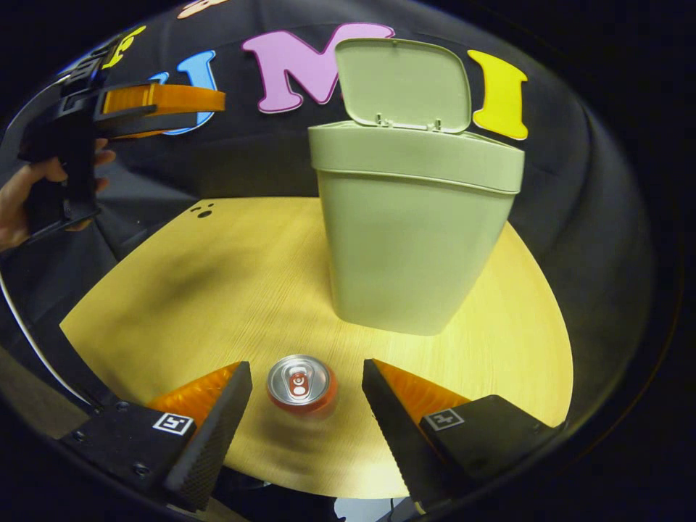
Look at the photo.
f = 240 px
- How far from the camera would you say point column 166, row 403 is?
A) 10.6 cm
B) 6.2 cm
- B
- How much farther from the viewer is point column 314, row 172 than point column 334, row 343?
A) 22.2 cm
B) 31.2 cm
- B
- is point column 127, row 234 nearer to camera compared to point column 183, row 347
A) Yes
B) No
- B
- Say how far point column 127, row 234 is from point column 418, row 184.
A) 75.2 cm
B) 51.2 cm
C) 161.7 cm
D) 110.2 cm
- D
